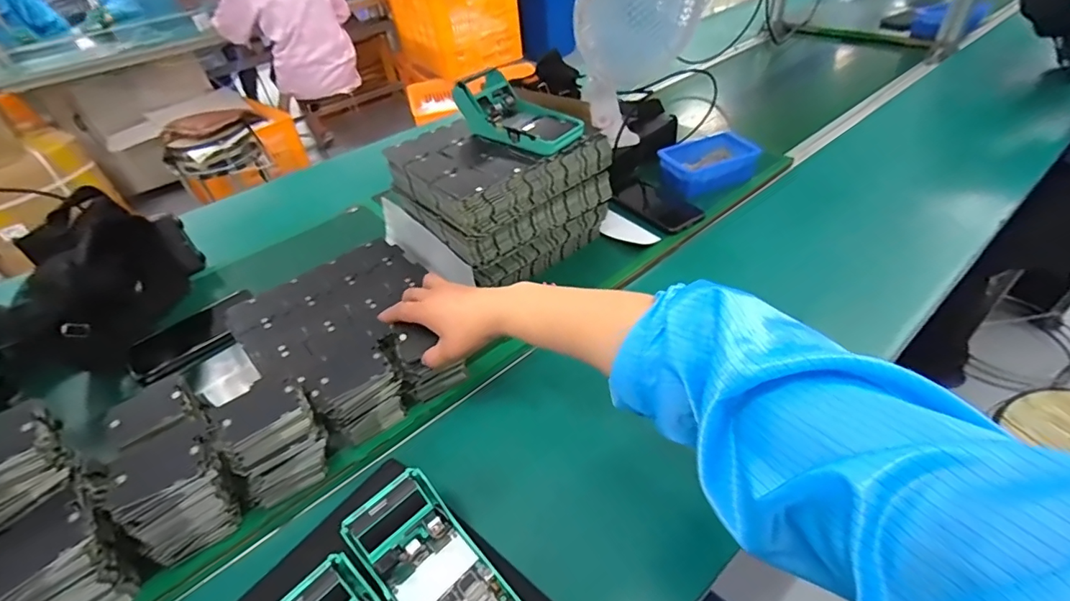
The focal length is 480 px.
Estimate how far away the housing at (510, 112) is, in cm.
63.5
